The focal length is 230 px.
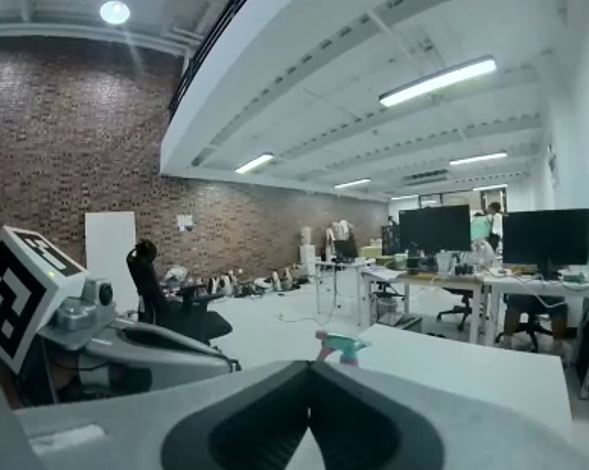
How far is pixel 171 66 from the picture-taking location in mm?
3960

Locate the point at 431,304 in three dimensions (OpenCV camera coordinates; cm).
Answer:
(188.2, 96.1, 276.4)

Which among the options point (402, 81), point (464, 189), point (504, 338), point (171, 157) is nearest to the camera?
point (504, 338)

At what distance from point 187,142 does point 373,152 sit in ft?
11.67

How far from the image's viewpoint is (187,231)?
4.21 m

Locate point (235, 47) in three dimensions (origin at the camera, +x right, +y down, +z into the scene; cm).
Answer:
(-48.1, -145.8, 150.6)

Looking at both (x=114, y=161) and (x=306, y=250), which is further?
(x=306, y=250)

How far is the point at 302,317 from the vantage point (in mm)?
2853

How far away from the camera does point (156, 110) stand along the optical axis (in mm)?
3842

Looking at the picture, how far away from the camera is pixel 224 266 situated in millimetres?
4622

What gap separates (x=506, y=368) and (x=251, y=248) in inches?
193.02

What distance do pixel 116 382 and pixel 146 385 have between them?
0.02m

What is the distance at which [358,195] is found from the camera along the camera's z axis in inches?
227.88

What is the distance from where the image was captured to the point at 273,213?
214.23 inches

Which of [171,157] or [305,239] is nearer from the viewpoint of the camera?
[171,157]

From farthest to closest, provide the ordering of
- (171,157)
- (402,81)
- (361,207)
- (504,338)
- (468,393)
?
(361,207) → (171,157) → (402,81) → (504,338) → (468,393)

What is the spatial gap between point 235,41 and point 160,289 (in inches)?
77.15

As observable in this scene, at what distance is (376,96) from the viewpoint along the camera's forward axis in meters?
2.58

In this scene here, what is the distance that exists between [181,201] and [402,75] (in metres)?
4.06

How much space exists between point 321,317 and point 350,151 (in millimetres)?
3364

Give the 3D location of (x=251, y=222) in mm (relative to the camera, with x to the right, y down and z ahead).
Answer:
(-951, -273, 5090)

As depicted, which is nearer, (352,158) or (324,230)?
(352,158)

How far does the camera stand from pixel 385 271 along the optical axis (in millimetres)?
1776
